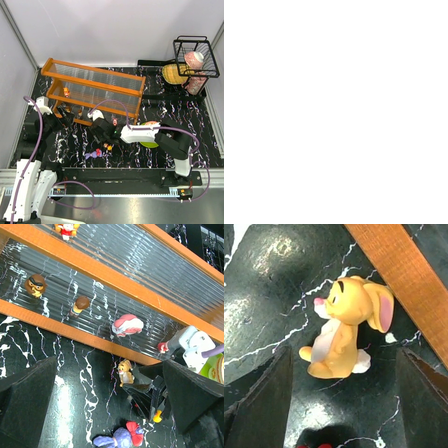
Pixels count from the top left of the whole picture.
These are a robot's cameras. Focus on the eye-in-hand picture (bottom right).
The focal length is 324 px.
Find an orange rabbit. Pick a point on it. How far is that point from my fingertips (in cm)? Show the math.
Where the fingertips would meet: pixel (343, 355), depth ~ 14.9 cm
Orange rabbit: pixel (343, 328), depth ~ 14.8 cm
Ahead = object depth - fingertip depth = 14.8 - 14.9 = -0.1 cm
Right of the fingertips ~ 0.0 cm
Down from the fingertips ~ -1.3 cm
Distance = sqrt(ahead**2 + right**2 + down**2) = sqrt((-0.1)**2 + 0.0**2 + (-1.3)**2) = 1.3 cm
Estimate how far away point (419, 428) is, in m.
0.100
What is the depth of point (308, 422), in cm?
17.4
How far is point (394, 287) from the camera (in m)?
0.142
